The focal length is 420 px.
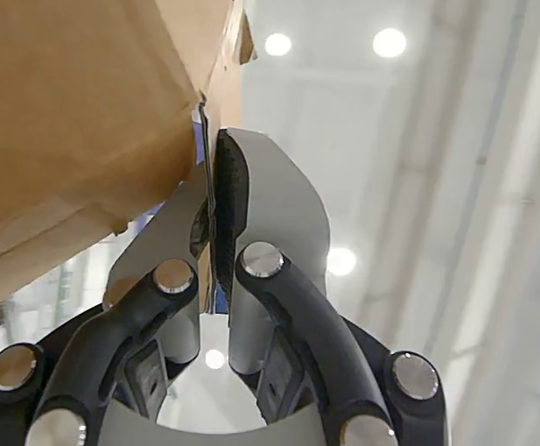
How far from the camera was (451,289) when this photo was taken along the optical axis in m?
4.678

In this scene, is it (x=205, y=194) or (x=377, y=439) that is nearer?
(x=377, y=439)

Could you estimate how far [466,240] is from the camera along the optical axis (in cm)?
449.6

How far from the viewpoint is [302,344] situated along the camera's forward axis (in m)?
0.080

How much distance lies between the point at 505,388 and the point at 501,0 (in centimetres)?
407.9

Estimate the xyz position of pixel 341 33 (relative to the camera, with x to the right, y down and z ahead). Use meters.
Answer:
(0.771, -2.143, 4.761)

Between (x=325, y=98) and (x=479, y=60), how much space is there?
1705 mm

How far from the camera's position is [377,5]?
4.507 metres

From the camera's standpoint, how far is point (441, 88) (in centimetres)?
449.7

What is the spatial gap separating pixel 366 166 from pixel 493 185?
1.312m

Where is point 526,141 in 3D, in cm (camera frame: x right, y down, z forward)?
(237.7, -72.8, 408.5)

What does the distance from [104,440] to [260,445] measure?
2.2cm

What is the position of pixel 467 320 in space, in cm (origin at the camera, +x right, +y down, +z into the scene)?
(194.9, 101.8, 463.4)

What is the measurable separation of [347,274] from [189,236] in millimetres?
5321

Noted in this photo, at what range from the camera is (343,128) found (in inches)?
196.25

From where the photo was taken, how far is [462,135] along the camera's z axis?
461.9 cm

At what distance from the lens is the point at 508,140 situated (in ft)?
13.324

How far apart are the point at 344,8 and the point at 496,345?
13.289 ft

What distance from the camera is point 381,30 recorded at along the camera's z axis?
4511 mm
